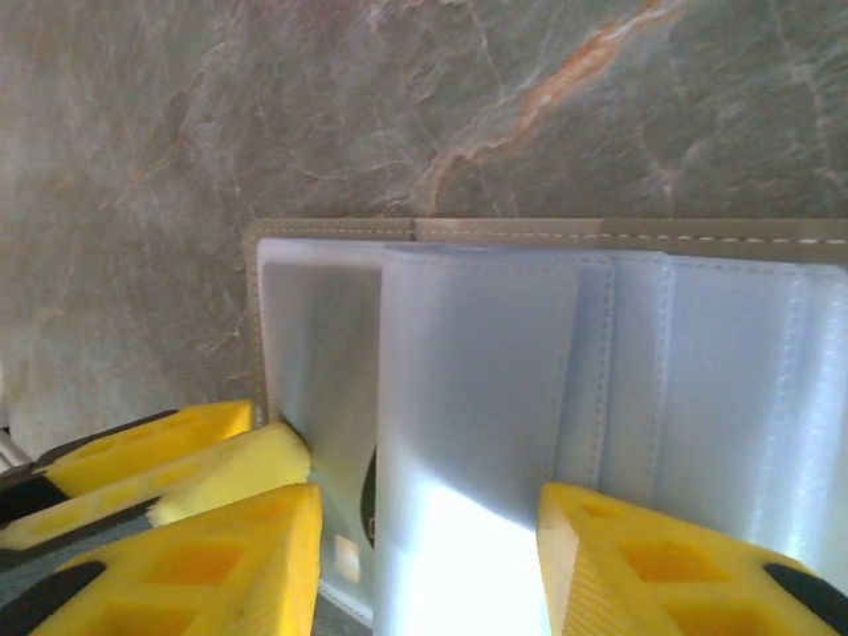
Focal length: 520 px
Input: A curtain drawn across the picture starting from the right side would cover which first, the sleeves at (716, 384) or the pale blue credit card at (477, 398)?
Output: the sleeves
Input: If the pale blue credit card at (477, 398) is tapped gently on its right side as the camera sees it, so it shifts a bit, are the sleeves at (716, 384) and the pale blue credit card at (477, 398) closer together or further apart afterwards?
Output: further apart
